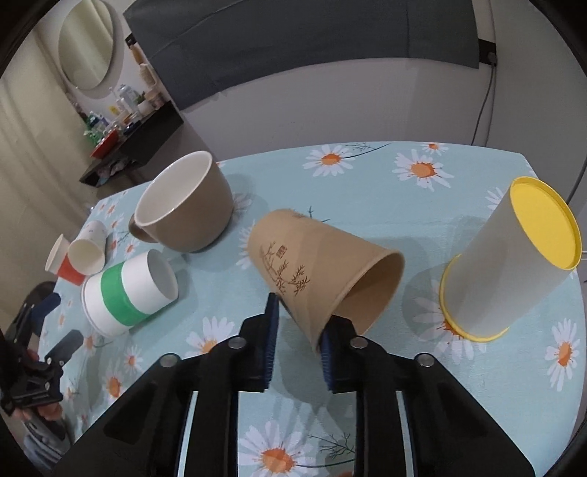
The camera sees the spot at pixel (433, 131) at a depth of 621 mm.
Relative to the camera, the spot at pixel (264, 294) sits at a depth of 176 mm.
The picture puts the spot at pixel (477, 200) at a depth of 161 mm.
